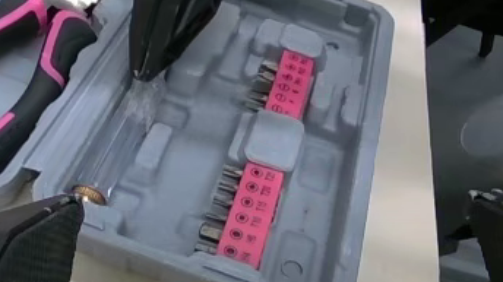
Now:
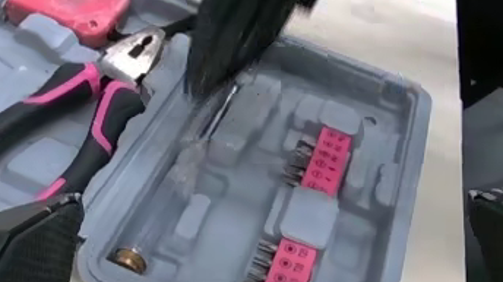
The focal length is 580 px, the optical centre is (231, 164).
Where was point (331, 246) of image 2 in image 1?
[298, 168]
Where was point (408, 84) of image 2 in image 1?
[370, 5]
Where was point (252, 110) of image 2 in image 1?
[210, 37]
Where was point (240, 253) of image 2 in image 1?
[205, 180]
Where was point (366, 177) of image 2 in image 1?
[331, 99]
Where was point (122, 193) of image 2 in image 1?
[76, 125]
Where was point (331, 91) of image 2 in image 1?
[291, 16]
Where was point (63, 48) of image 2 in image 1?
out of view
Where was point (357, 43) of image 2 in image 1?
out of view
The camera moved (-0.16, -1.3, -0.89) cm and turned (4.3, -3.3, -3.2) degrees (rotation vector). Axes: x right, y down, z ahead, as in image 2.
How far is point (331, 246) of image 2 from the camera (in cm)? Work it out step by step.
Match in image 1: (298, 168)
Lens distortion: small
With the camera's turn undone = (298, 168) rotated by (-4.3, 3.3, 3.2) degrees = (331, 217)
Shift in y = 217 − 246 = -29 px
Pixels from centre = 217 − 164 = 53 px
Depth = (focal length × move down − pixels from centre × move ahead) ÷ shift = (580 × (-1.3) − 53 × (-0.89)) ÷ (-29) = (-754 − (-47.17)) ÷ (-29) = -706.83 ÷ (-29) = 24.4 cm
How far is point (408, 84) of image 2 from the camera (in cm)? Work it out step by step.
Match in image 1: (370, 5)
Lens distortion: small
With the camera's turn undone = (370, 5) rotated by (-4.3, 3.3, 3.2) degrees = (411, 58)
Shift in y = 58 − 84 = -26 px
Pixels from centre = 58 − 164 = -106 px
Depth = (focal length × move down − pixels from centre × move ahead) ÷ shift = (580 × (-1.3) − (-106) × (-0.89)) ÷ (-26) = (-754 − 94.34) ÷ (-26) = -848.34 ÷ (-26) = 32.6 cm
